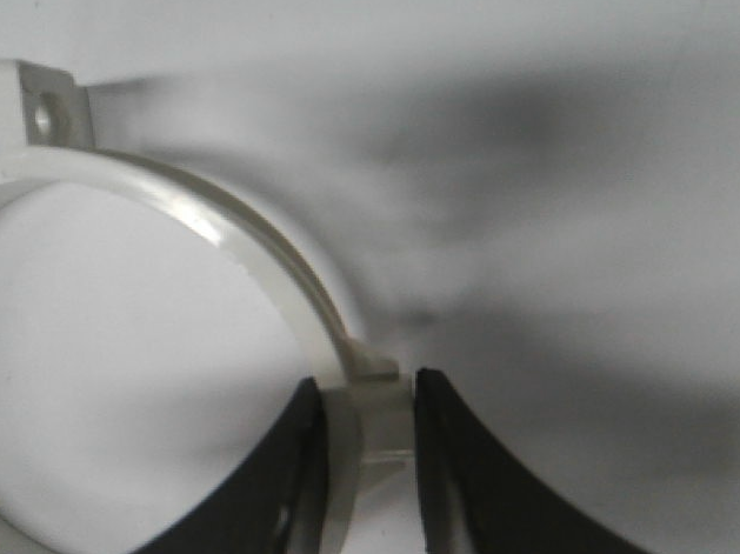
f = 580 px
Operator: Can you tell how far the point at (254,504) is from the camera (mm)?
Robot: Approximately 72 millimetres.
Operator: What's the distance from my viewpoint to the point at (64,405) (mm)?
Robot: Approximately 155 millimetres.
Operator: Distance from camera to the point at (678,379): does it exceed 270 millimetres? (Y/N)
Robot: N.
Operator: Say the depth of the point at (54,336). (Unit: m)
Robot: Approximately 0.152 metres.
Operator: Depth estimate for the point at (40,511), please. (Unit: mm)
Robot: Approximately 157 millimetres.
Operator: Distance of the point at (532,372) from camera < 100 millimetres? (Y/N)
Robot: N.
